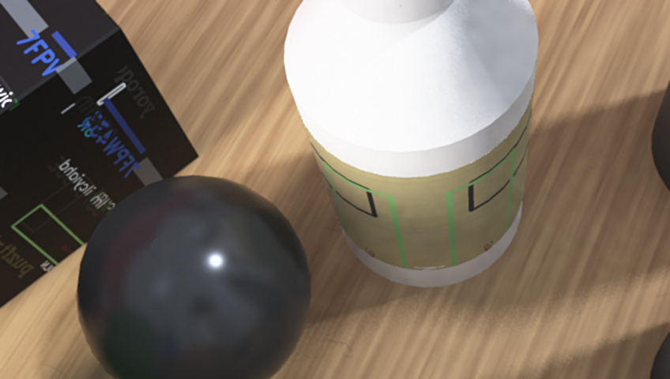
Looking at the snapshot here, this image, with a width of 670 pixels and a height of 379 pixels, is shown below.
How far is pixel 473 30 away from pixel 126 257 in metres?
0.104

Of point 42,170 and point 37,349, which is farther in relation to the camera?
point 37,349

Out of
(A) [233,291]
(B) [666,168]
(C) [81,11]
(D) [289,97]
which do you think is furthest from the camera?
(D) [289,97]

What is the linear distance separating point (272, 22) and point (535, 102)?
0.106 meters

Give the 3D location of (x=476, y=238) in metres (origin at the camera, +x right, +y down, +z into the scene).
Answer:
(0.041, 0.014, 0.240)

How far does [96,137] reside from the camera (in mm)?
260

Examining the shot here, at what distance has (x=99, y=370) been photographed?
271mm

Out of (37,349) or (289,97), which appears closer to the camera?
(37,349)

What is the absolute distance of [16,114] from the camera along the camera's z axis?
232 mm

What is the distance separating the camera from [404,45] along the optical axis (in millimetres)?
177

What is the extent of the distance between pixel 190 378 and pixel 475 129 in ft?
0.318

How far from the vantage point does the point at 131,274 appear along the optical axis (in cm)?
21.1

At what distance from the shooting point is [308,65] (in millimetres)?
194

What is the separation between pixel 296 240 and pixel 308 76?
0.059 m

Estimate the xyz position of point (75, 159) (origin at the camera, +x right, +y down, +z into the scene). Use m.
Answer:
(-0.081, -0.009, 0.260)

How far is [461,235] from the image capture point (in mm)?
234

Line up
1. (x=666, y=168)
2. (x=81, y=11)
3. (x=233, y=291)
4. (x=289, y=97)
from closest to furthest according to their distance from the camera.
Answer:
(x=233, y=291) < (x=81, y=11) < (x=666, y=168) < (x=289, y=97)

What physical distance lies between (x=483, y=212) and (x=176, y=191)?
84 millimetres

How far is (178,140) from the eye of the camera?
287 millimetres

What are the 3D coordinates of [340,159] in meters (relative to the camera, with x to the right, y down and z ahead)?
(0.001, -0.007, 0.205)

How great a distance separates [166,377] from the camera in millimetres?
215

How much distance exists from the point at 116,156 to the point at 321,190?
0.228 feet

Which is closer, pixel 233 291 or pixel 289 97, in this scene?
pixel 233 291
